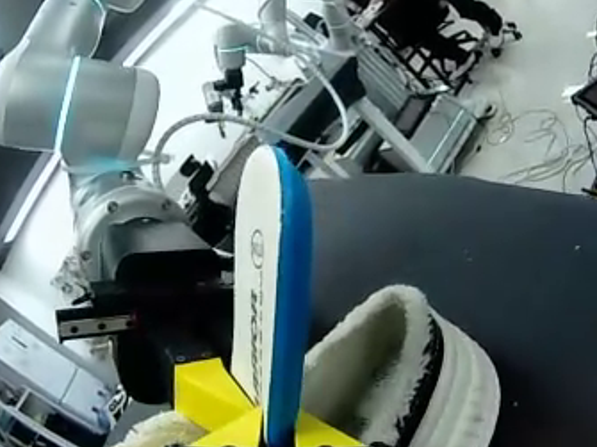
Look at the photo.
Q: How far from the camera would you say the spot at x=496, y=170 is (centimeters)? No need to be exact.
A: roughly 144cm
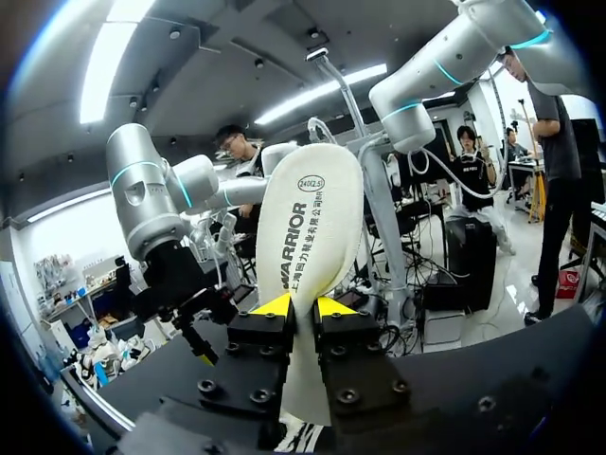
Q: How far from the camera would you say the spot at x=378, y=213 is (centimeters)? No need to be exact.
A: roughly 91cm
